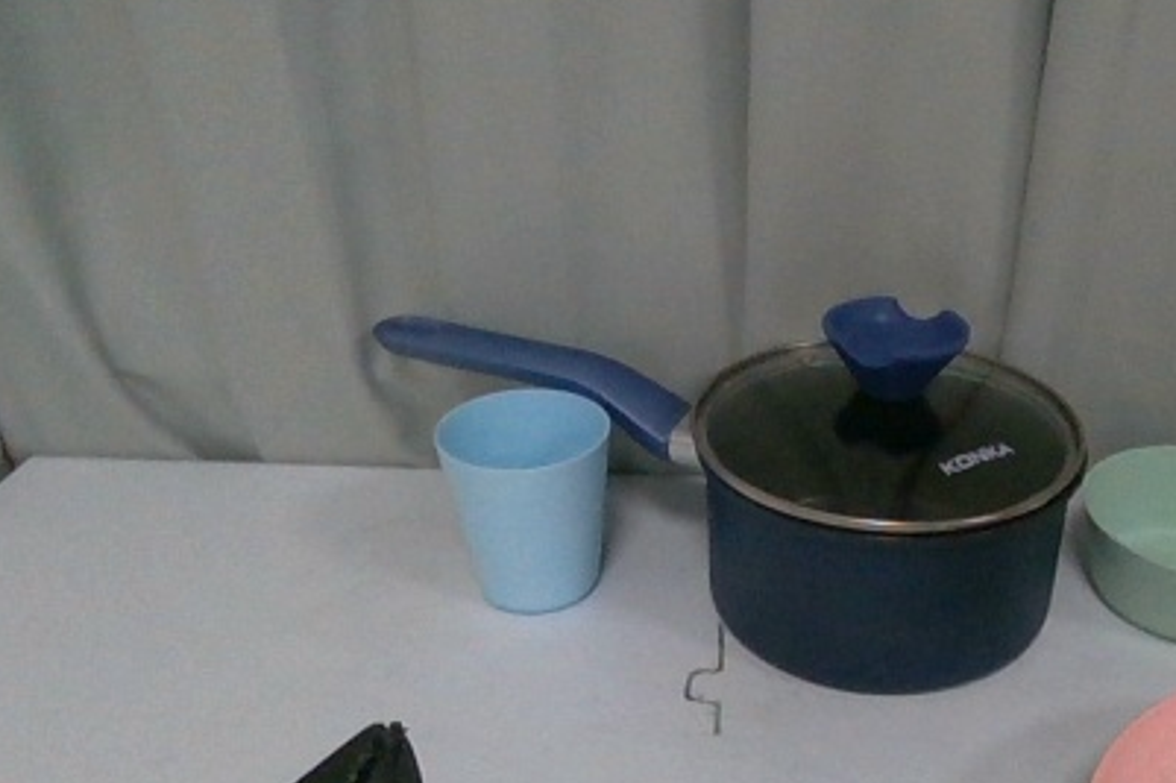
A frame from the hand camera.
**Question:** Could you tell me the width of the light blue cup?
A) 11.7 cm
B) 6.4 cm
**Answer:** B) 6.4 cm

